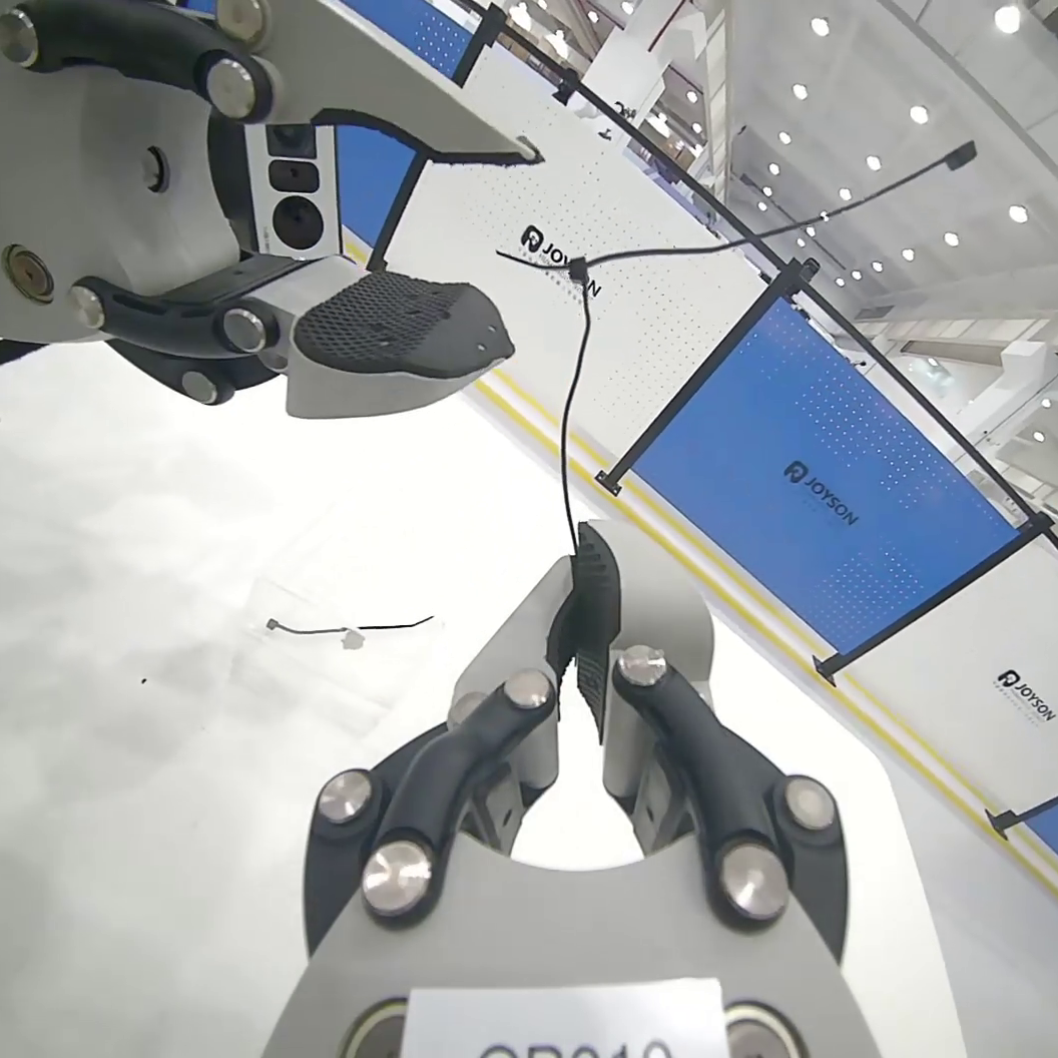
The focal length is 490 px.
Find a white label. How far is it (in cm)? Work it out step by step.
Position in the image: (568, 1018)
Endpoints: (406, 1017), (725, 1017)
Size in the image = 725 - 406 = 319 px
Actual size ≈ 3.2 cm
Depth = focal length × actual size / size in the image = 490 × 3.2 / 319 = 4.9 cm
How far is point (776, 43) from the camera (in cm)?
388.7
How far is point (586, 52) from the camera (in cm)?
392.7
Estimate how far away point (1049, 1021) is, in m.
1.535
